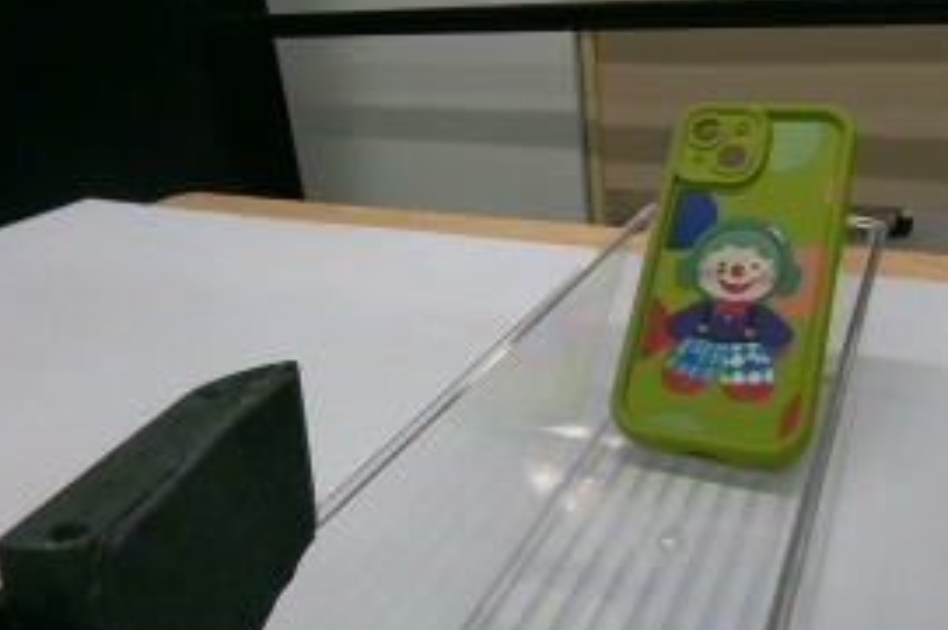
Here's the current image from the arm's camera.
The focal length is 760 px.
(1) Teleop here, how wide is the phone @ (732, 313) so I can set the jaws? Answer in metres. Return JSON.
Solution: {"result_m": 0.075}
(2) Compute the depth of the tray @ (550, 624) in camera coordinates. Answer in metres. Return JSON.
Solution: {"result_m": 0.222}
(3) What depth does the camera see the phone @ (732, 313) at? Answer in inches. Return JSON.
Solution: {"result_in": 11.4}
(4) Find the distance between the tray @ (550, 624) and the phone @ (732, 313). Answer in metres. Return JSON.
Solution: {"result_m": 0.134}
